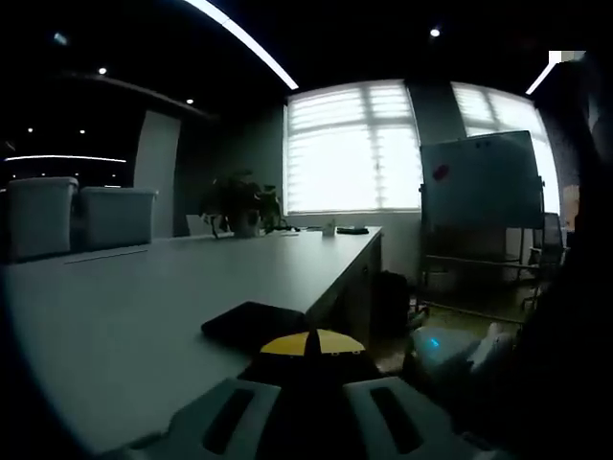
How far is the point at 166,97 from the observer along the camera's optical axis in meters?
1.949

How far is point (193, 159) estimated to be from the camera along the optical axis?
2653 millimetres

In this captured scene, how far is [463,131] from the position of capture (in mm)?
1371

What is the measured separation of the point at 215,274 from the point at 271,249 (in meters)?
0.238

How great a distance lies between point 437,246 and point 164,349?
58.84 inches

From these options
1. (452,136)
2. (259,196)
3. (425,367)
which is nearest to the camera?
(425,367)

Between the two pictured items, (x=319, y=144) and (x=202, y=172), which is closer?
(x=319, y=144)

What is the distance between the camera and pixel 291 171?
7.246ft

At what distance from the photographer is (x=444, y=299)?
3.877 feet

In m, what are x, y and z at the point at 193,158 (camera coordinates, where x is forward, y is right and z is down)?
(2.652, -1.869, -1.187)

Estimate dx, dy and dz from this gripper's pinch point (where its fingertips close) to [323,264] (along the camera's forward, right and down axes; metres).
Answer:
(0.174, 0.019, -0.006)

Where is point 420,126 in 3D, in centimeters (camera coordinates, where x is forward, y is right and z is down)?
(156.0, 105.5, -104.6)

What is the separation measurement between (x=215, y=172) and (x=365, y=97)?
2.155 meters

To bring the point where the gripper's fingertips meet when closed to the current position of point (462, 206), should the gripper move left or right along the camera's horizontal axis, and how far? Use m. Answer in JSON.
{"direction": "right", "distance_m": 0.986}

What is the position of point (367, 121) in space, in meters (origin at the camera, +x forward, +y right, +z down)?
(1.843, 0.579, -1.183)

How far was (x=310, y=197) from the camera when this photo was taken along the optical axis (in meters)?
2.143

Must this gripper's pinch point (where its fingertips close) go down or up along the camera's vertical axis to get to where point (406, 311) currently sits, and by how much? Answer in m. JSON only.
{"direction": "down", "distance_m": 0.470}

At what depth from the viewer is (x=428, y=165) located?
121.9 centimetres

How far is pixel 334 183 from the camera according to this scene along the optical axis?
80.07 inches

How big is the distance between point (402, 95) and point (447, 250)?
1.682 m

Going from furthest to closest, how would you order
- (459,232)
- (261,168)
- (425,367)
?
1. (261,168)
2. (459,232)
3. (425,367)

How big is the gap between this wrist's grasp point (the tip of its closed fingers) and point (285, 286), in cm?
7.9

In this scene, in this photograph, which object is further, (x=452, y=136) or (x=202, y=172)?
(x=202, y=172)

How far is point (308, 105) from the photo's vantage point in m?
2.089

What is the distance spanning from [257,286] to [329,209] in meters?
1.914

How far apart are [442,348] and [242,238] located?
877 millimetres
